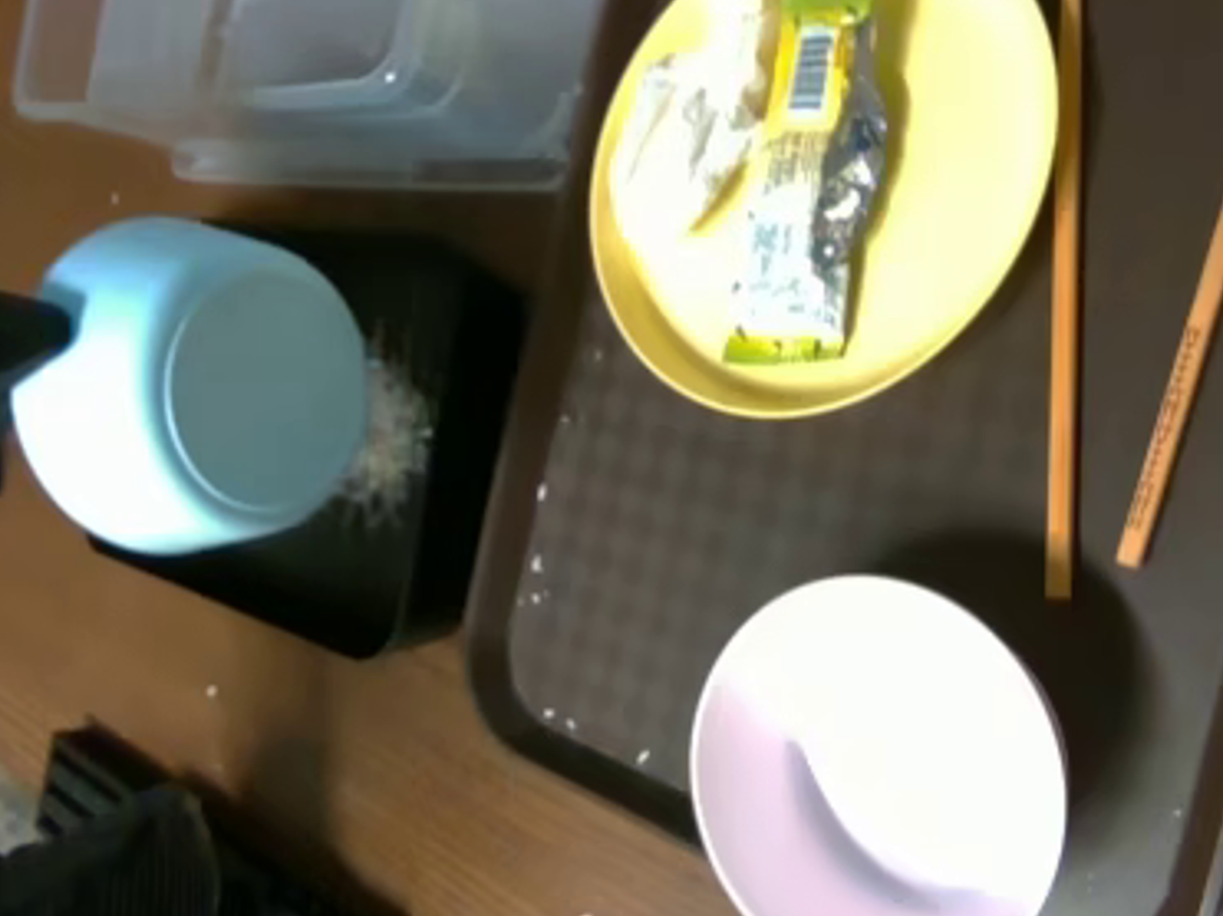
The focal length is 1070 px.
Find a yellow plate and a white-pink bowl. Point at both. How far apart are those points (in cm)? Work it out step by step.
Yellow plate: pixel (967, 64), depth ≈ 35.4 cm
White-pink bowl: pixel (878, 756), depth ≈ 35.0 cm
Difference in the image plane ≈ 23.1 cm
Depth difference = 35.4 − 35.0 = 0.4 cm
Straight-line distance = √(difference in the image plane² + depth difference²) = √(23.1² + 0.4²) = 23.1 cm
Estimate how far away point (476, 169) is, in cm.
48.6
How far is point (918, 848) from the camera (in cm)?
34.1
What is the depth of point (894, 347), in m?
0.364
